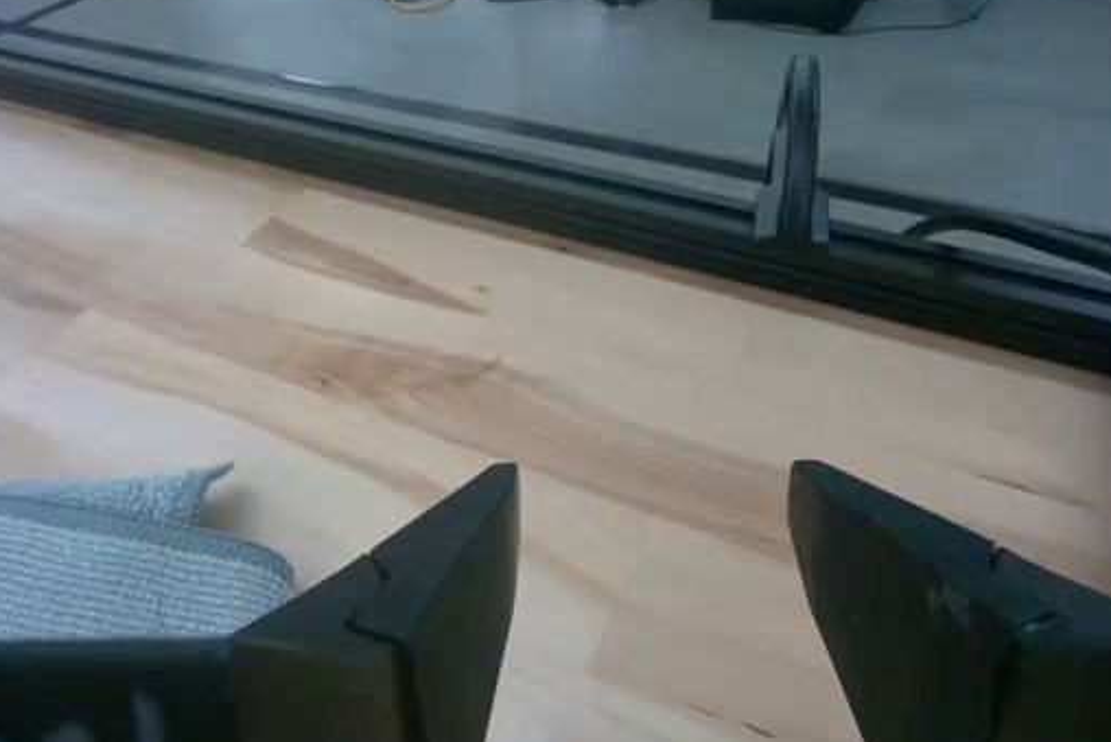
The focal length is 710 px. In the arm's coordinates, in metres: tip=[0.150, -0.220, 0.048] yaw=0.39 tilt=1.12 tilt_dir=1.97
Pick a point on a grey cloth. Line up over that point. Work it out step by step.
Grey cloth: pixel (22, 559)
Where the gripper would land: (634, 656)
Offset right in the image ≈ -0.141 m
Offset up in the image ≈ 0.016 m
Image right, in the arm's axes = (cos(yaw), sin(yaw)) = (cos(0.39), sin(0.39)) = (0.925, 0.380)
Image up, in the arm's axes = (-sin(yaw), cos(yaw)) = (-0.380, 0.925)
Move = offset right · image right + offset up · image up = -0.141 · (0.925, 0.380) + 0.016 · (-0.380, 0.925) = (-0.137, -0.039) m
Target = tip + move = (0.150, -0.220) + (-0.137, -0.039) = (0.013, -0.259) m
Length of the move = √((-0.137)² + (-0.039)²) = 0.142 m
Lined up already (within 0.02 m)? 0.142 ≥ 0.02, so no
